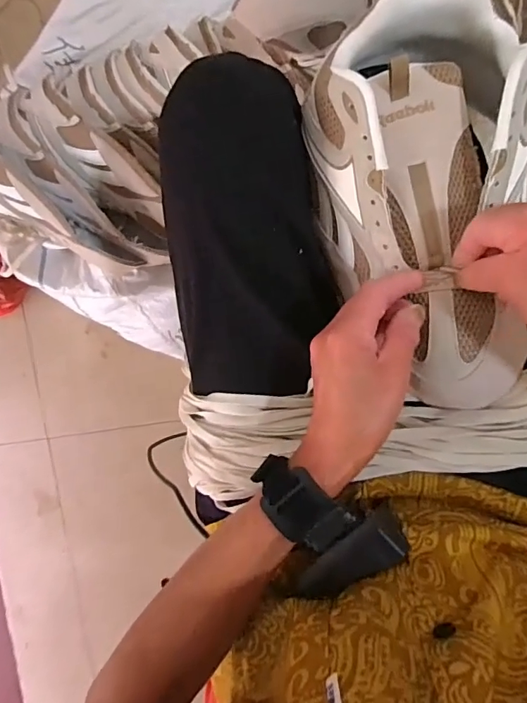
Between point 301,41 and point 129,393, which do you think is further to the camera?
point 129,393

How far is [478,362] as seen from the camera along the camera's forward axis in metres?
0.299

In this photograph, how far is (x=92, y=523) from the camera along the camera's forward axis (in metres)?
0.776

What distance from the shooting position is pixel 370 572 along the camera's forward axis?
28.9 centimetres

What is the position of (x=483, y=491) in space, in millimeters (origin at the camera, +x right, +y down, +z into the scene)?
(148, 93, 316)

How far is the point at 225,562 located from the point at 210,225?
0.204 metres

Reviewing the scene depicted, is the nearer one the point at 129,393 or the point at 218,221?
the point at 218,221

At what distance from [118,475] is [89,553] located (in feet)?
0.443

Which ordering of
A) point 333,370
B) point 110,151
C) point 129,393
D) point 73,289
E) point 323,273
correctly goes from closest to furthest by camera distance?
point 333,370, point 323,273, point 110,151, point 73,289, point 129,393

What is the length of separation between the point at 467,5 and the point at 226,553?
0.369 m

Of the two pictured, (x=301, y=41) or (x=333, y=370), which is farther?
(x=301, y=41)

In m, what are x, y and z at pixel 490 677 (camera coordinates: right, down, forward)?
(0.104, 0.150, 0.222)

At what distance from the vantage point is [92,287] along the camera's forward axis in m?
0.595

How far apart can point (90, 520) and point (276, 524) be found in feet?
1.993

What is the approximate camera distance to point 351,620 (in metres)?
0.253

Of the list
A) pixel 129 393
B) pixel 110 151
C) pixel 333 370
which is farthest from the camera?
pixel 129 393

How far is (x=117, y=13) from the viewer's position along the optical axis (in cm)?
57.9

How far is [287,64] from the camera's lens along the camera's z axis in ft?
1.502

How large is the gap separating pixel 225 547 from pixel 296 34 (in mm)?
398

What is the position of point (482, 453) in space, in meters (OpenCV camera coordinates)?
(0.149, 0.069, 0.319)

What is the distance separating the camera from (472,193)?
29.0 centimetres

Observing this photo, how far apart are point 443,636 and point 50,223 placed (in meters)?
0.510

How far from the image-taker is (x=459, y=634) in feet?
0.806
